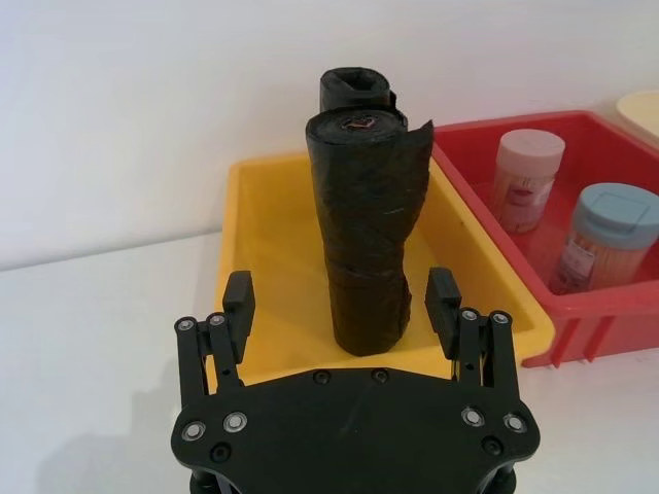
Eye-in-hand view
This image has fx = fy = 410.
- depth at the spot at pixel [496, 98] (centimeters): 40.7
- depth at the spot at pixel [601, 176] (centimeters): 38.9
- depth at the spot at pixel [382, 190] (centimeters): 19.6
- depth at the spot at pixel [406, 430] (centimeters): 10.3
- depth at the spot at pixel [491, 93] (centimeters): 40.2
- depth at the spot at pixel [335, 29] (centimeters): 32.9
